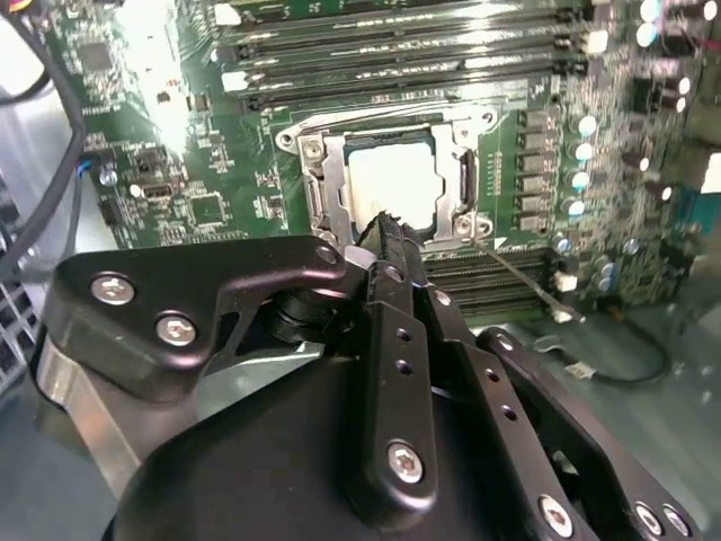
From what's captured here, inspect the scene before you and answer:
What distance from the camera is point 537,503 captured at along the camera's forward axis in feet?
0.212

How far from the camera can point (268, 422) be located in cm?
6.6

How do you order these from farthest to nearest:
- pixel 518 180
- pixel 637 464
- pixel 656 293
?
1. pixel 656 293
2. pixel 518 180
3. pixel 637 464

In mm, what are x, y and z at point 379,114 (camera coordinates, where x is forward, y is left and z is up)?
(203, -9, 70)

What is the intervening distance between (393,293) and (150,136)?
15.6 cm

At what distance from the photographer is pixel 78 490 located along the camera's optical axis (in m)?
0.192

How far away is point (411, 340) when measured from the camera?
0.299 feet

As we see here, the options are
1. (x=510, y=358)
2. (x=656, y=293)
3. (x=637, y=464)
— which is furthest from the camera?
(x=656, y=293)

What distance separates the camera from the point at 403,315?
100 mm

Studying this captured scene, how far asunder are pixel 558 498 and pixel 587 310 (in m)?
0.221

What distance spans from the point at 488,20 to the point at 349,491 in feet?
0.631

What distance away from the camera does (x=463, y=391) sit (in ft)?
0.296

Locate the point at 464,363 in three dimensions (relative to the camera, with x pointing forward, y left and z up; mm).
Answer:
(95, -23, -20)

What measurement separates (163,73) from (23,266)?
0.455 ft

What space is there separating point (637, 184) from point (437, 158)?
4.22 inches

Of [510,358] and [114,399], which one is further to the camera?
[510,358]

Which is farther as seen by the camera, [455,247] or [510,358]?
[455,247]

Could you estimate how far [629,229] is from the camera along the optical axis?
9.35 inches

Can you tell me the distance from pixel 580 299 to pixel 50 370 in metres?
0.258

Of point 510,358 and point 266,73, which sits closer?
point 510,358

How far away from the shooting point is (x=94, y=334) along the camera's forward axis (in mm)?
64

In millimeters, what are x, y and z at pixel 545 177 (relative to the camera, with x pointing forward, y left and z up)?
(221, -93, 45)

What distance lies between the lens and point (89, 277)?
6.9cm
